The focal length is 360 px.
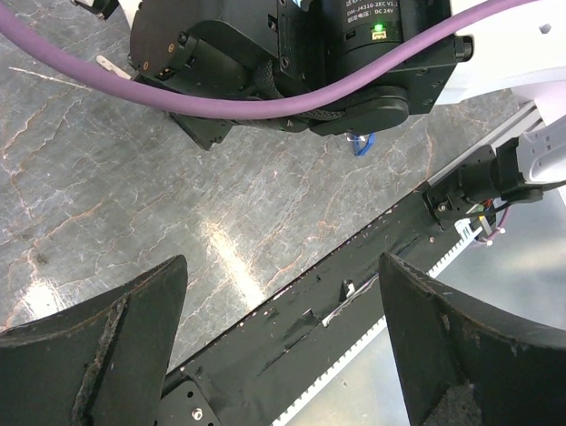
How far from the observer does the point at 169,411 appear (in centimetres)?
34.8

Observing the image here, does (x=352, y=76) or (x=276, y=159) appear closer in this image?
(x=352, y=76)

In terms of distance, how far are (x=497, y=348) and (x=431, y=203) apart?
1.690 ft

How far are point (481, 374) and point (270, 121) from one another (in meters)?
0.195

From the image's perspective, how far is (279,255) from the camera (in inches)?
16.97

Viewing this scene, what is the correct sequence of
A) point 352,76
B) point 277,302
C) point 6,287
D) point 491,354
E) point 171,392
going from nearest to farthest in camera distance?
point 491,354
point 352,76
point 6,287
point 171,392
point 277,302

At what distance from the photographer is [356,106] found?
19.1 cm

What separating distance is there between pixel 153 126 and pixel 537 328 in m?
0.388

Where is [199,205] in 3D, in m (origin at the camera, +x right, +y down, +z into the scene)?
(-0.093, -0.009, 0.397)

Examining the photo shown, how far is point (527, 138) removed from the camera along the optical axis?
0.440 m

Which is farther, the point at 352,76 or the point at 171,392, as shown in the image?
the point at 171,392

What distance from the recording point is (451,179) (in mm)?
562

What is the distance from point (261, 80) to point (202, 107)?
0.198ft

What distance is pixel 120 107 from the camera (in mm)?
374

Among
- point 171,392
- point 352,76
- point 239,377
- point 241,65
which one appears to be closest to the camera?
point 352,76

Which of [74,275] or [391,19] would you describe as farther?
[74,275]

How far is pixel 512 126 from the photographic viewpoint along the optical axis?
26.80 inches

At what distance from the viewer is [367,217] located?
1.631ft

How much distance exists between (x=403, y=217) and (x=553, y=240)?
1.279ft

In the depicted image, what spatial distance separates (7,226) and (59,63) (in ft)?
0.878

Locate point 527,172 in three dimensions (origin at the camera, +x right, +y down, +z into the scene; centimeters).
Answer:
(30.9, -5.1, 44.3)

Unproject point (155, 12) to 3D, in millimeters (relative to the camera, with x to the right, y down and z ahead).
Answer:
(-63, -99, 175)

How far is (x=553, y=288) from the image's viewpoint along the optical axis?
665mm
